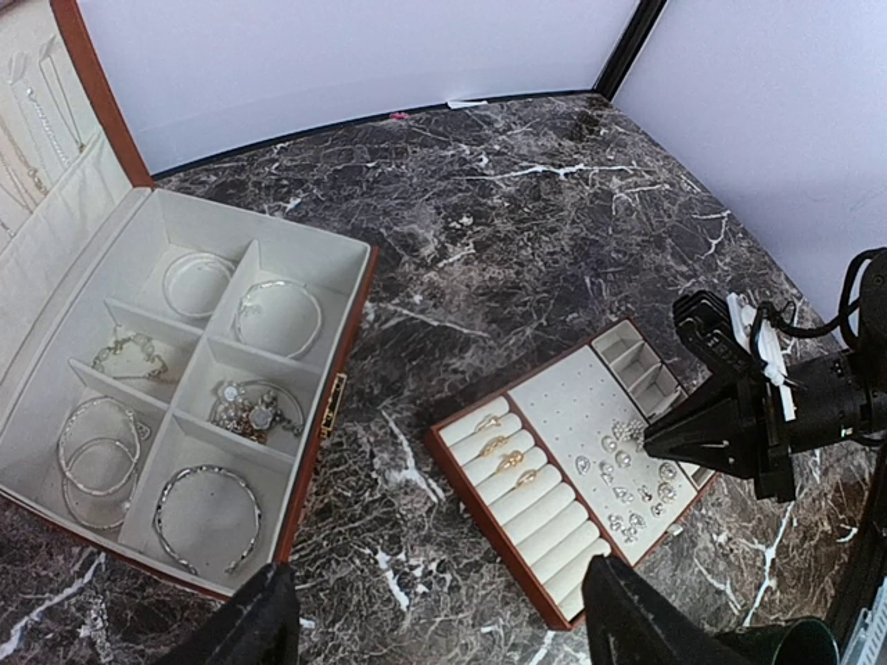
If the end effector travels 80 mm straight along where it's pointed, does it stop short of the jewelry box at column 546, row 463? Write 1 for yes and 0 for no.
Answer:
1
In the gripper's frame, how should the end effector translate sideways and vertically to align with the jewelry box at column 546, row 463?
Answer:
It's 72 mm right and 112 mm down.
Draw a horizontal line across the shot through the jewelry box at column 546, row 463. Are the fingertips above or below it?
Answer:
The fingertips appear below the jewelry box at column 546, row 463 in the shot.
